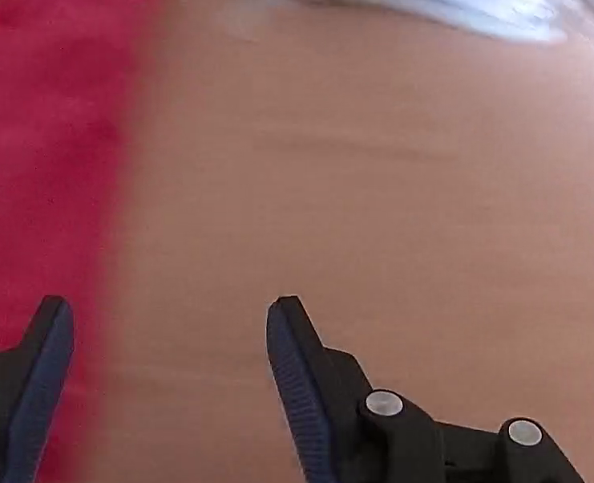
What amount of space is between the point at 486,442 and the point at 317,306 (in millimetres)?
115

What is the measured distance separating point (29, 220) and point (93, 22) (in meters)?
0.136

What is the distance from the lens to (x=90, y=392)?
0.538ft

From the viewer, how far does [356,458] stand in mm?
77

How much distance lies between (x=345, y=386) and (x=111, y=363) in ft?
0.370

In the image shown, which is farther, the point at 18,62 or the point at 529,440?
the point at 18,62

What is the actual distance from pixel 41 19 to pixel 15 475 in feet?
0.888

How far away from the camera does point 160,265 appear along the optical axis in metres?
0.193

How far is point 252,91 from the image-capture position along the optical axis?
247mm

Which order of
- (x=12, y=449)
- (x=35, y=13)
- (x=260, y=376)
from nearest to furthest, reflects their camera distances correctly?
(x=12, y=449) < (x=260, y=376) < (x=35, y=13)

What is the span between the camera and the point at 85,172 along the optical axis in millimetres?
206

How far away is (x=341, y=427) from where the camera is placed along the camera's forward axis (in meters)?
0.081

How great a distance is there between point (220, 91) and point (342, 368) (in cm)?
18.7

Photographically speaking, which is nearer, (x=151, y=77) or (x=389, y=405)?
(x=389, y=405)

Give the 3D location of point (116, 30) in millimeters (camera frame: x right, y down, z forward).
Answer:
(-101, -121, 252)

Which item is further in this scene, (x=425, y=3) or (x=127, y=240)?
(x=425, y=3)

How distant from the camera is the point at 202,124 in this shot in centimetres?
23.2

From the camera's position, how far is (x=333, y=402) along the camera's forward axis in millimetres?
85

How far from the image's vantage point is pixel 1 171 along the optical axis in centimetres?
19.2

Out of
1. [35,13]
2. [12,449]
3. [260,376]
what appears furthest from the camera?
[35,13]

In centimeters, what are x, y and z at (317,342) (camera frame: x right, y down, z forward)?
(0.5, 2.1, 10.0)

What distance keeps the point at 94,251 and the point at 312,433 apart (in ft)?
0.455

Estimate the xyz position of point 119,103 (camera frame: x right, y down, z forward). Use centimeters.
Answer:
(-8.8, -6.9, 22.9)
